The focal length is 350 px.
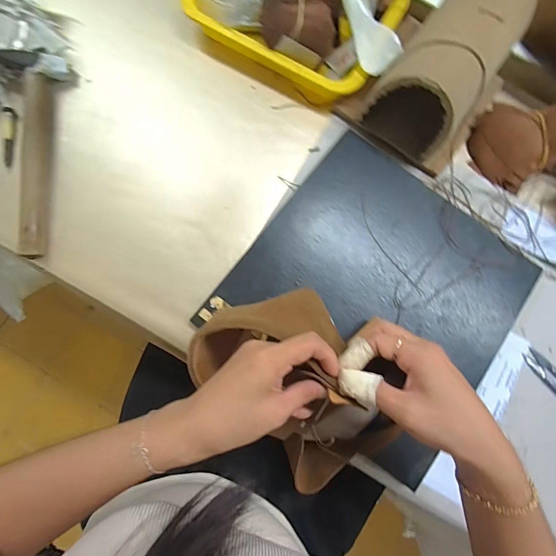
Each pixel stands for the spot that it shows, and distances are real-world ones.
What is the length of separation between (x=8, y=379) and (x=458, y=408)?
133.7cm

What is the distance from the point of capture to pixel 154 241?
44.3 centimetres

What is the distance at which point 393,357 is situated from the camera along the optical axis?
0.271 meters

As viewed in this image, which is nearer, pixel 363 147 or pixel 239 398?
pixel 239 398

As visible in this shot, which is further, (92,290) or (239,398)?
(92,290)

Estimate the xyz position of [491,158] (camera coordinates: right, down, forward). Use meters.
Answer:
(0.276, -0.154, 0.450)

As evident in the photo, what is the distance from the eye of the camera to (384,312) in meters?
0.408

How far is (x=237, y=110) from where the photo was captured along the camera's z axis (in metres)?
0.477

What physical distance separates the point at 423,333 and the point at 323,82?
1.094ft

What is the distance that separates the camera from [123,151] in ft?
1.515

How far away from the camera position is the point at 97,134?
46.4cm

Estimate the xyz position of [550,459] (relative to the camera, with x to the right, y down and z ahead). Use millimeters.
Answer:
(322, 214, 407)

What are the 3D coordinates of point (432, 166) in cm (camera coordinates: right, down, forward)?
(19.9, -14.4, 45.1)

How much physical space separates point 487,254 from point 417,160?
14.6 centimetres

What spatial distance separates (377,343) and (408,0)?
17.98 inches

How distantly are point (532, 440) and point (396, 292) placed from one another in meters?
0.238

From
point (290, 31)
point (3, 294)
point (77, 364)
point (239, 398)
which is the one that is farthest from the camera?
point (77, 364)

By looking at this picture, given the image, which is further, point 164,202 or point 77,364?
point 77,364

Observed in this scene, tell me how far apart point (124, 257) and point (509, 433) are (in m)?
0.509

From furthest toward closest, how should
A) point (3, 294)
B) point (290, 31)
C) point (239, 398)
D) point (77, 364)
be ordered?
point (77, 364), point (3, 294), point (290, 31), point (239, 398)

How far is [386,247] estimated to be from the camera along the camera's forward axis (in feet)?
1.387

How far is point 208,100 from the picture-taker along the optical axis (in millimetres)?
478

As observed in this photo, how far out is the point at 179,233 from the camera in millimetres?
446
